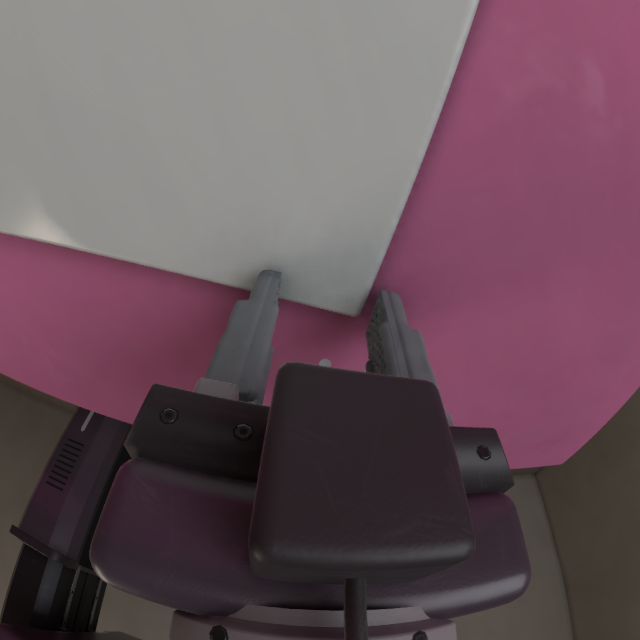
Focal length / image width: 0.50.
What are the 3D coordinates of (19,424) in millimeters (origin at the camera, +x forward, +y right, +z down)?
(1414, -2090, 727)

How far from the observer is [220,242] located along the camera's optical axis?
139 millimetres

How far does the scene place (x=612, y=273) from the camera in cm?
14.1

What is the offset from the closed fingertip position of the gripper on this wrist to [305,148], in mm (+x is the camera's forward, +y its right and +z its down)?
(-45, -9, -60)

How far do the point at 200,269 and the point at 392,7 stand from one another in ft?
0.478

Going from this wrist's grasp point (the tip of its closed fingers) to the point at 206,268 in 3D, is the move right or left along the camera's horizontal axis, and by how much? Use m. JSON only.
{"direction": "left", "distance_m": 0.059}

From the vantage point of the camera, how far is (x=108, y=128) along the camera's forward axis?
10.4 centimetres

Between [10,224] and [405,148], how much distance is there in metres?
0.235

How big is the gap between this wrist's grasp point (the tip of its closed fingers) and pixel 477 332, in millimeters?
94

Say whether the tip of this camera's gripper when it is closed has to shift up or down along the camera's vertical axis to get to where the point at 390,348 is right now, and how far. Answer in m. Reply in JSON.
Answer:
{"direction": "down", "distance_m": 0.019}

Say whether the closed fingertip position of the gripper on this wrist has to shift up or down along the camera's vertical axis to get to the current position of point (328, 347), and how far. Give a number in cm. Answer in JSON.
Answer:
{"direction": "down", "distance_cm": 2.4}

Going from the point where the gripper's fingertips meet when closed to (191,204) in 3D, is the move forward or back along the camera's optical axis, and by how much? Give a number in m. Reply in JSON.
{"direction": "back", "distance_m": 0.030}

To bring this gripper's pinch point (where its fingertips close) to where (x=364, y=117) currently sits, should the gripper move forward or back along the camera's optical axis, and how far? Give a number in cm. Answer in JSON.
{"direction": "back", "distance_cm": 5.3}

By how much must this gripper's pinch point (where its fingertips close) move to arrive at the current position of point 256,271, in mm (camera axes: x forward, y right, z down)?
(-10, -33, -15)

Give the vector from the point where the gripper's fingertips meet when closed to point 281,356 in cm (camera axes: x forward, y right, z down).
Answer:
(3.3, -2.7, 3.0)

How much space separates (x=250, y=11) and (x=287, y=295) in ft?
0.431

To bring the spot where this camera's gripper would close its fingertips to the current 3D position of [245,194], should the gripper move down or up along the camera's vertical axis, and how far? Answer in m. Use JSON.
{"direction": "up", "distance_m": 0.045}

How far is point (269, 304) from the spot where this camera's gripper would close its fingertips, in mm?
41

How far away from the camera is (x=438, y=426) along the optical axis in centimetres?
4.9

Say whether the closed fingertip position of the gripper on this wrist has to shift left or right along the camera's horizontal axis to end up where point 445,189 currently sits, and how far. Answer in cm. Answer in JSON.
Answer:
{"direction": "right", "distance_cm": 5.3}
